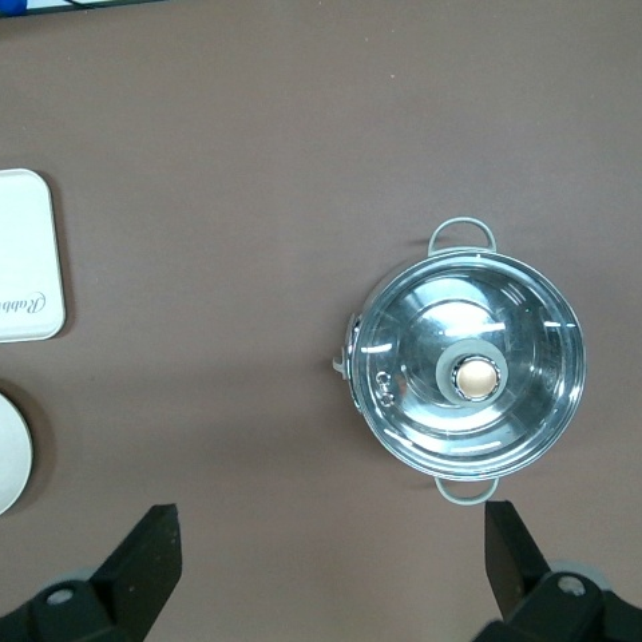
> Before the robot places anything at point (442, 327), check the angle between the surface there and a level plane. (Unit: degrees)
4 degrees
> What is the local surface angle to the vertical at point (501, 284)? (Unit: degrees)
16 degrees
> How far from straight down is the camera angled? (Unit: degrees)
8 degrees
